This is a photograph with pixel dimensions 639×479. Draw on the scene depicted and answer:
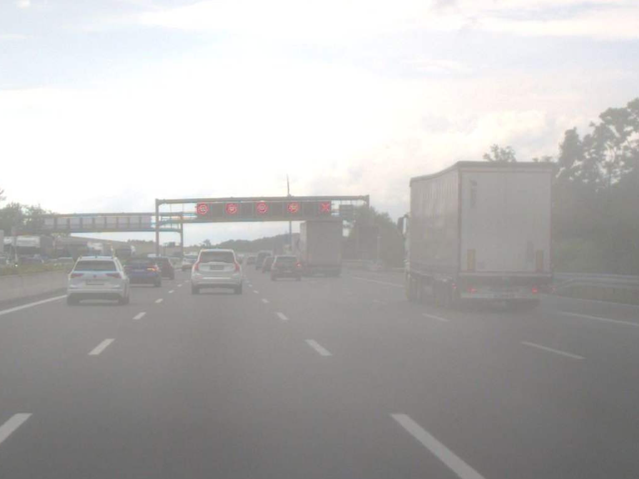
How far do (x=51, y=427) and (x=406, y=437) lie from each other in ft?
10.6

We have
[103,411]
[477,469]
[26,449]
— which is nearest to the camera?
[477,469]

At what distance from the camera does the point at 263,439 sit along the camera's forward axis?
1736 cm

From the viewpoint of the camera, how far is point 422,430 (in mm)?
18426

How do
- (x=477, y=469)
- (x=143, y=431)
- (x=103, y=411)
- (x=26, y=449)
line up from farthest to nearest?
(x=103, y=411)
(x=143, y=431)
(x=26, y=449)
(x=477, y=469)

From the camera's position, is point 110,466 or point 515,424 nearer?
point 110,466

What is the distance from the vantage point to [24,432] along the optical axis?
17.7m

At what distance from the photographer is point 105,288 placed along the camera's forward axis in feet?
200

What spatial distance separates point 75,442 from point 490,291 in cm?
3958

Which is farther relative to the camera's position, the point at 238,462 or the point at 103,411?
the point at 103,411

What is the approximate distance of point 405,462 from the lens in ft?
51.1

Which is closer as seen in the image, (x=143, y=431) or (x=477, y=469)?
(x=477, y=469)

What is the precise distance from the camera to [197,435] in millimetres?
17770

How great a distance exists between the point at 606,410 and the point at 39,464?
7.43m

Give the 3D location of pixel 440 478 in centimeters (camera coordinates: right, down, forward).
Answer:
(81, 160, 1444)

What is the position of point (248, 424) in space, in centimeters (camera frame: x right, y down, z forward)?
(-63, 162, 1882)

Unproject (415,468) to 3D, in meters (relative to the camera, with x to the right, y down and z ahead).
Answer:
(0.67, 1.58, 14.86)

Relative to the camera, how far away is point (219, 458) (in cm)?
1572

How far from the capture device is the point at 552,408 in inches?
823

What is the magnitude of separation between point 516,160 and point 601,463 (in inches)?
1604

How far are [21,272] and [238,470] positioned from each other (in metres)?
54.5

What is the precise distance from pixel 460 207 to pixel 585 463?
40.4 m

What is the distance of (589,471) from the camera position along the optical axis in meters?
15.1
